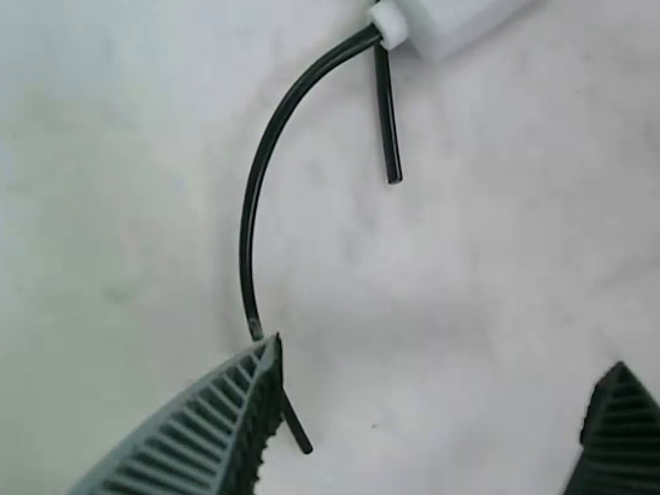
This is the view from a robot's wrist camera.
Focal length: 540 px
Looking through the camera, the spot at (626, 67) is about 14 cm away.
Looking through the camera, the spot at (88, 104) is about 17 cm away.
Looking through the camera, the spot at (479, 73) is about 15 cm away.
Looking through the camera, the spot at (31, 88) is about 17 cm away.
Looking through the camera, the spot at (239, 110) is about 16 cm away.
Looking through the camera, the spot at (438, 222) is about 15 cm away.
